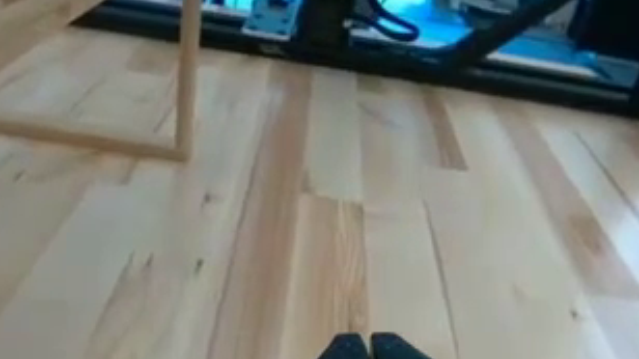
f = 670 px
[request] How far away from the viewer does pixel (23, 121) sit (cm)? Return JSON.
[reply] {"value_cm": 49.4}
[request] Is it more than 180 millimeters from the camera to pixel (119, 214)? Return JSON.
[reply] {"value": true}
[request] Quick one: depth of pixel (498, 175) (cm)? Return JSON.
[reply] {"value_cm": 58.5}
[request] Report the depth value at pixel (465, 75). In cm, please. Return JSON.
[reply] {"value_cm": 79.5}
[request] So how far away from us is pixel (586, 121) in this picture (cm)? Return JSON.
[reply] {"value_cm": 78.1}
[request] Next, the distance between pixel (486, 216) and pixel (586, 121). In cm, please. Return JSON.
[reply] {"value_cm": 33.9}
